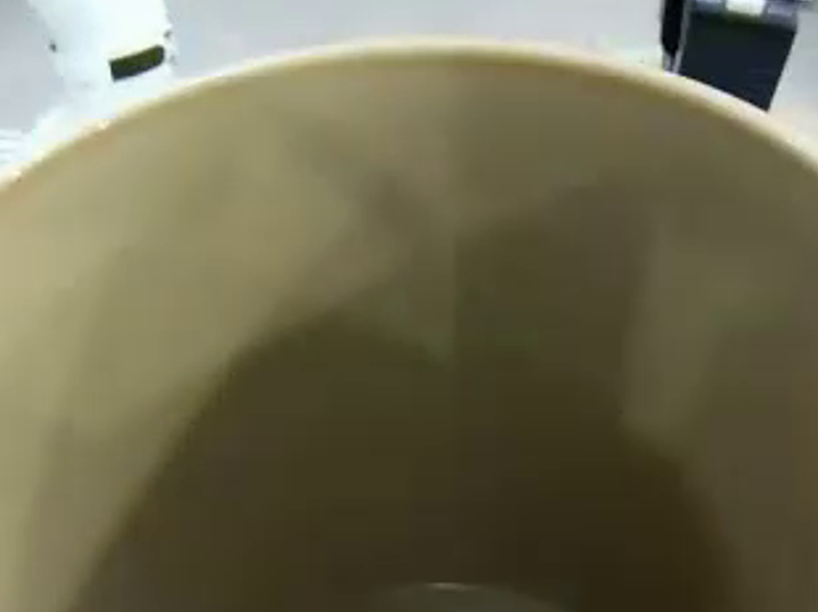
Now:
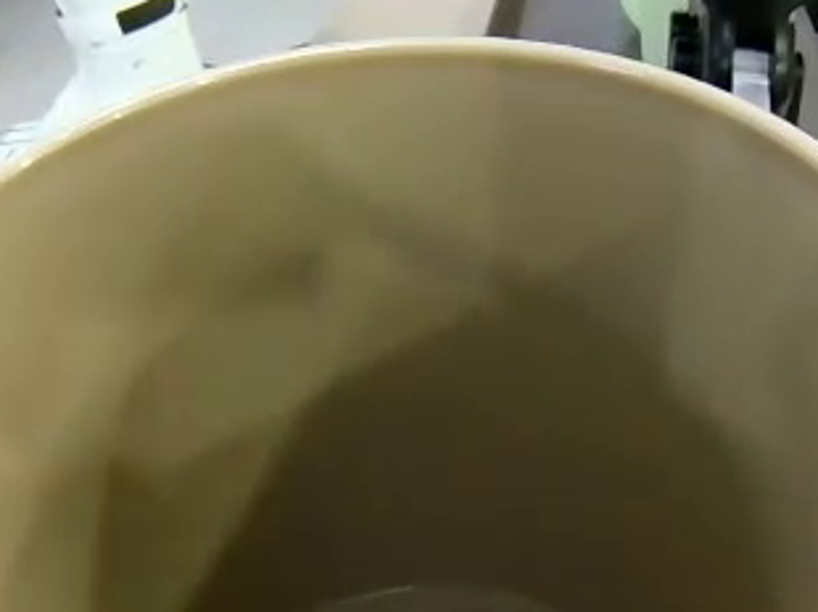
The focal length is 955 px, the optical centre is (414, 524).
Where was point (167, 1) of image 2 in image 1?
[158, 53]
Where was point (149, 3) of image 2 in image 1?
[141, 54]
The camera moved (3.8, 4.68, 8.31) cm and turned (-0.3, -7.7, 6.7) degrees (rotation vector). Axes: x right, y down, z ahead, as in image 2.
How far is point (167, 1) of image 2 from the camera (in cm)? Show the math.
Match in image 1: (158, 53)
Lens distortion: too large to triangulate
Depth by eye ≈ 74.5 cm
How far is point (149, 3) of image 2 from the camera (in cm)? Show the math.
Match in image 1: (141, 54)
Lens distortion: too large to triangulate
Depth by eye ≈ 73.2 cm
